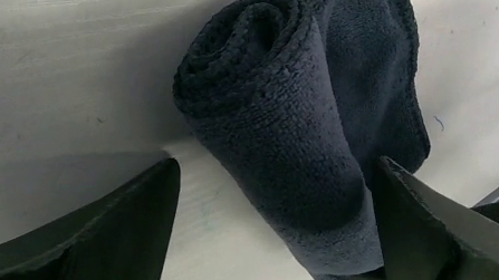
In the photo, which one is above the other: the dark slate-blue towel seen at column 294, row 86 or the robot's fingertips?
the dark slate-blue towel seen at column 294, row 86
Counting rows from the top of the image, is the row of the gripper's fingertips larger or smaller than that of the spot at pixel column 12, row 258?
smaller
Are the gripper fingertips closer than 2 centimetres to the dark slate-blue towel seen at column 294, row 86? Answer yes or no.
no
